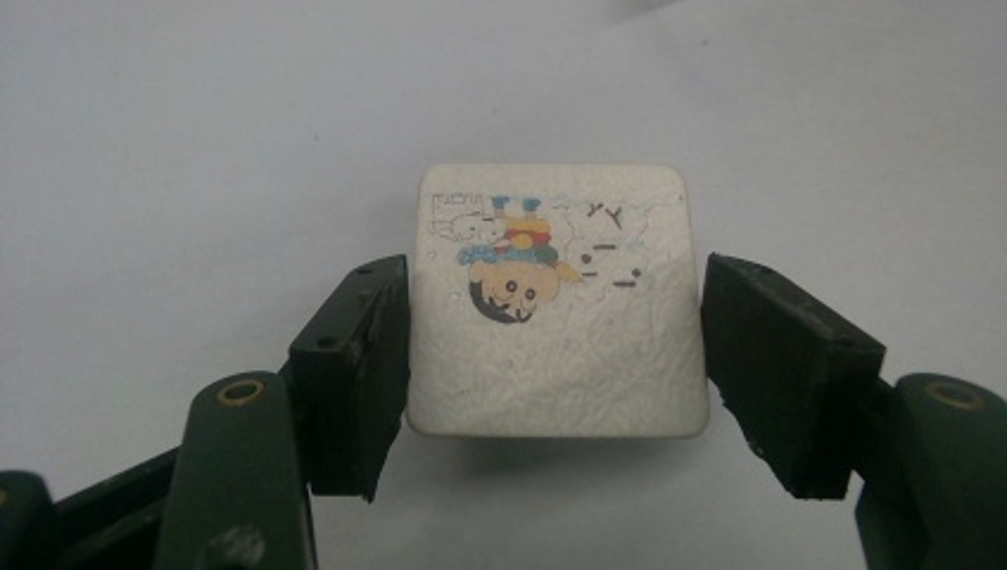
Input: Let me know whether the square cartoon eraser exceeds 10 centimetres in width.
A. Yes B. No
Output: B
